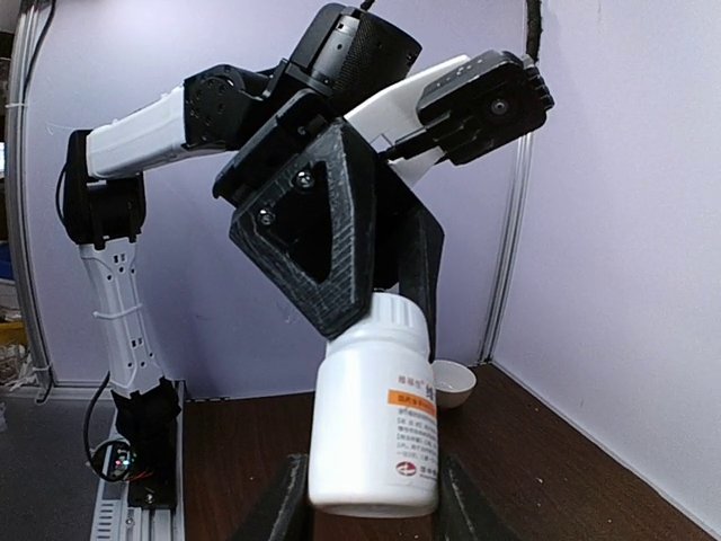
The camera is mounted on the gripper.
**Work out how far point <461, 408> is from the camera's viewpoint. Answer in cm. Roughly is fine.**
70

**what depth is point <464, 418> at
Answer in cm. Roughly is fine.**
67

**What's the range from the camera to point <606, 411> in cm? Roughly is fine.**
60

**Check the photo: how much farther is point <180, 236> than point <397, 366> in cm? Roughly is fine.**
52

**What depth does the camera see point <292, 234> at in cm? Roughly is fine.**
14

**Taking depth into account, what's the distance between point <461, 408> and point <338, 420> in cm? Roughly is fine.**
70

**In this picture, how far from the camera is point <338, 420> in cm? Roughly is fine.**
8

**how far is point <397, 366> from point <606, 411> in real life
Answer in cm. Roughly is fine.**
74

